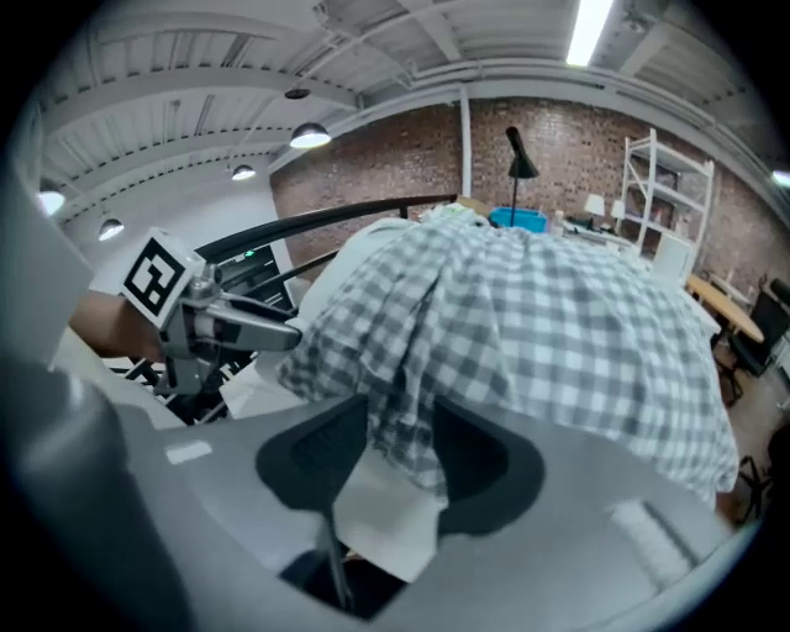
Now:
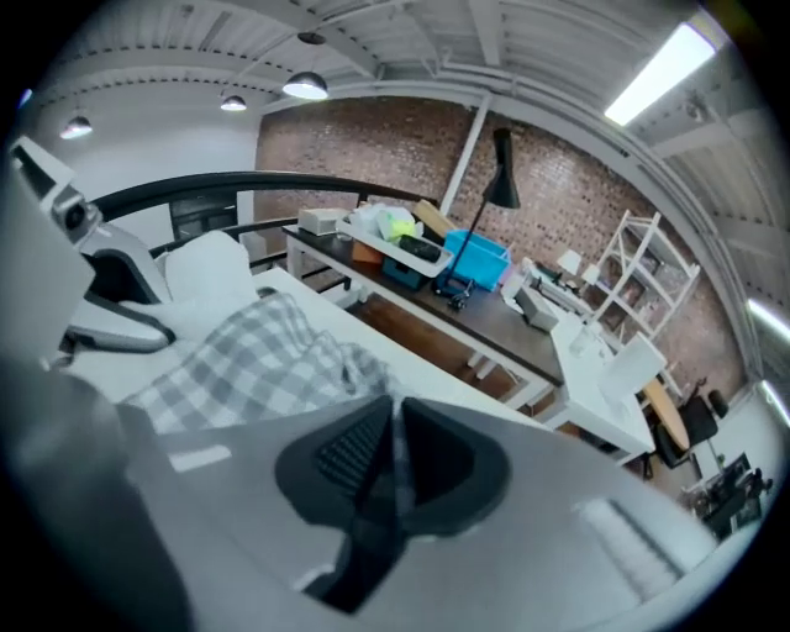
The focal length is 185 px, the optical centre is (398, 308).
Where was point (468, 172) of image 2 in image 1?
[474, 159]
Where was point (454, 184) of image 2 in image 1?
[467, 174]
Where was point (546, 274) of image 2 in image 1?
[579, 224]
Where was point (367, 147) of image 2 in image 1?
[377, 171]
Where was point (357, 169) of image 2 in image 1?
[375, 193]
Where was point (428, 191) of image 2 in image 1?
[445, 189]
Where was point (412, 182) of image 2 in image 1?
[428, 186]
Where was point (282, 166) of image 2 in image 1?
[304, 213]
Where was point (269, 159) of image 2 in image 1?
[290, 211]
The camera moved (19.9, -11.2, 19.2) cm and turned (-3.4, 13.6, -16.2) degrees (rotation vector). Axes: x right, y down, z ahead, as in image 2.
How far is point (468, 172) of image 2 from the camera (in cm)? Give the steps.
In image 1: (474, 159)
Lens distortion: too large to triangulate
Depth ≈ 202.2 cm
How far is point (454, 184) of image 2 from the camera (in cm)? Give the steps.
In image 1: (467, 174)
Lens distortion: too large to triangulate
Depth ≈ 205.5 cm
